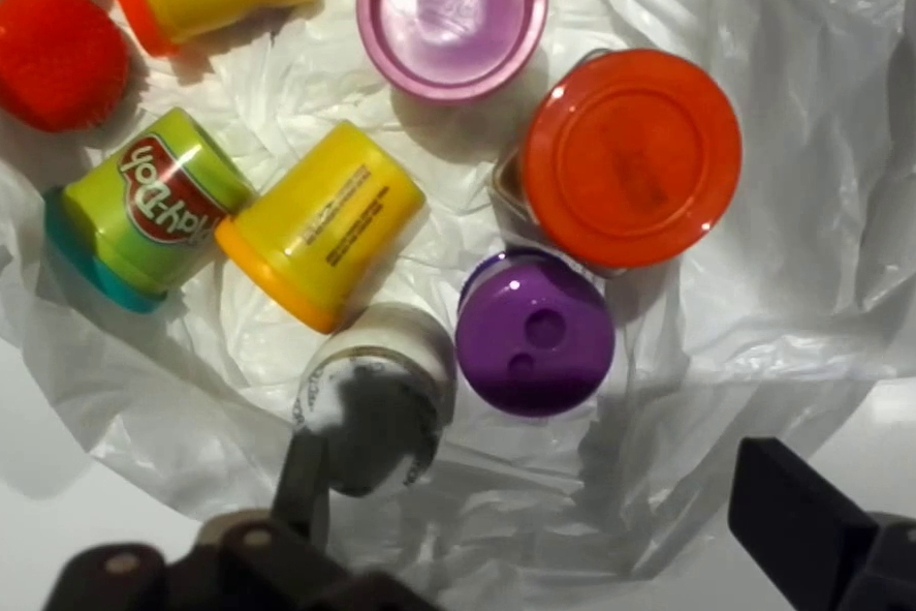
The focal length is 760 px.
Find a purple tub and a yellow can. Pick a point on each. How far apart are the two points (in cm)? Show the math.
Purple tub: pixel (534, 339), depth ≈ 21.7 cm
Yellow can: pixel (332, 218), depth ≈ 23.1 cm
Difference across the image ≈ 7.0 cm
Depth difference = 23.1 - 21.7 = 1.4 cm
Straight-line distance = √(difference across the image² + depth difference²) = √(7.0² + 1.4²) = 7.1 cm
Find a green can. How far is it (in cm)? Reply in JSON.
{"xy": [149, 206], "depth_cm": 23.7}
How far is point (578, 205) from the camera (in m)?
0.158
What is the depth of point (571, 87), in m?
0.154
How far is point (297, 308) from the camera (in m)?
0.234
